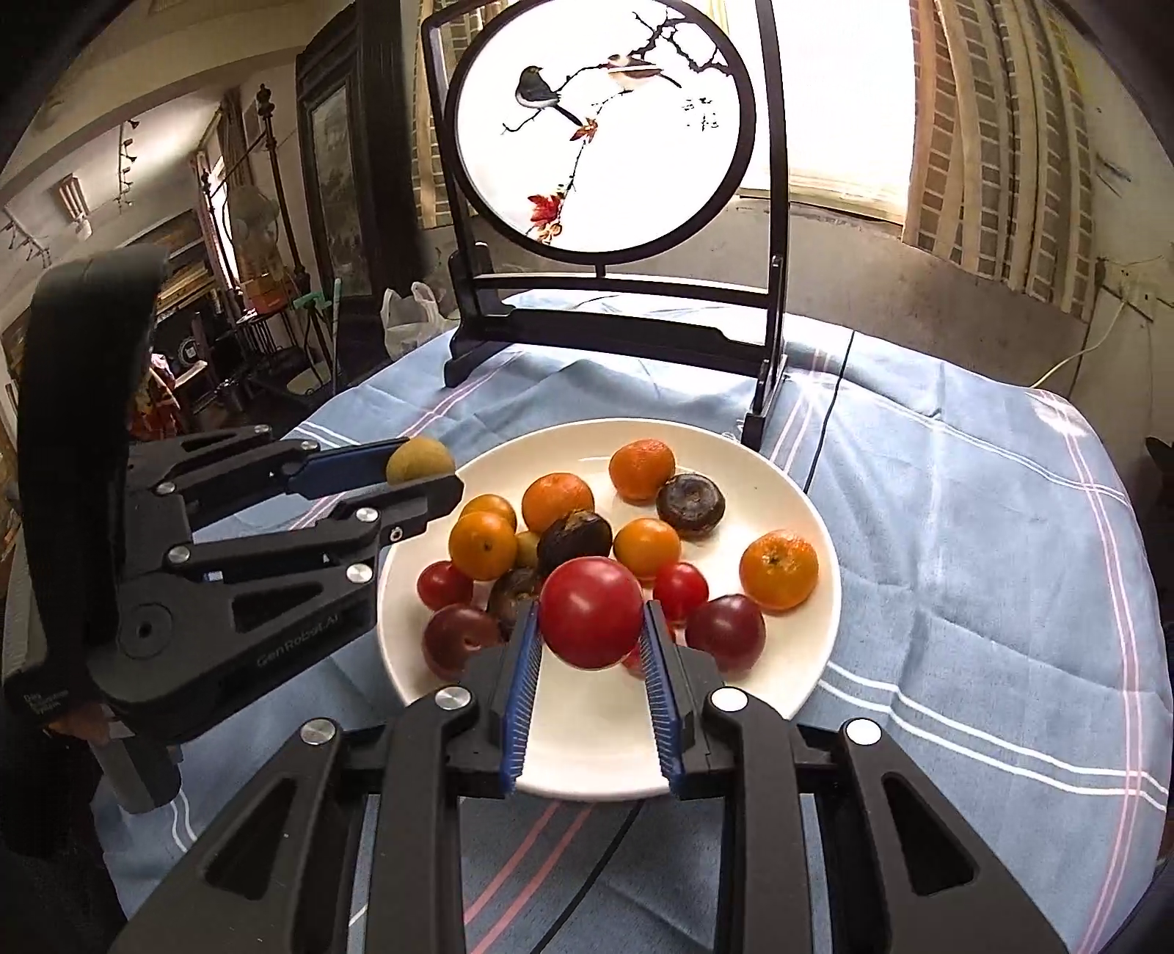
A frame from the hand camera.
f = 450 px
**Question:** Give me the direct distance from the white plate at pixel 764,470 to the yellow-green fruit at pixel 419,461. (Unit: millimeters)
**Answer:** 211 millimetres.

**Question:** Quick check: width of the red tomato? (Unit: millimeters)
**Answer:** 27 millimetres.

**Question:** Please tell me whether the striped blue tablecloth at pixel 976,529 or the black-framed round bird screen is farther from the camera.
**Answer:** The black-framed round bird screen.

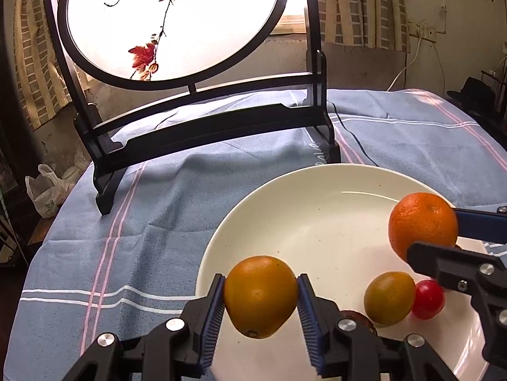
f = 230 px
**Question:** Give me the direct distance from the yellow-orange citrus at pixel 260,296 to the red cherry tomato at pixel 428,299. (Unit: millimeters)
**Answer:** 129 millimetres.

**Question:** Quick check: width of the yellow-orange citrus? (Unit: millimeters)
**Answer:** 38 millimetres.

**Question:** Please tell me whether the red cherry tomato or the yellow-orange citrus is farther from the camera.
**Answer:** The red cherry tomato.

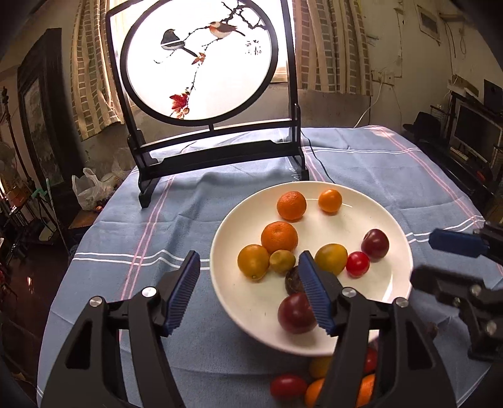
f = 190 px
**Question:** Give me the direct distance from the small green fruit at pixel 282,261 to the cherry tomato at pixel 358,264. (Unit: millimeters)
**Answer:** 88 millimetres.

**Question:** Please tell me whether the black stand or the cherry tomato is farther from the camera.
**Answer:** The black stand.

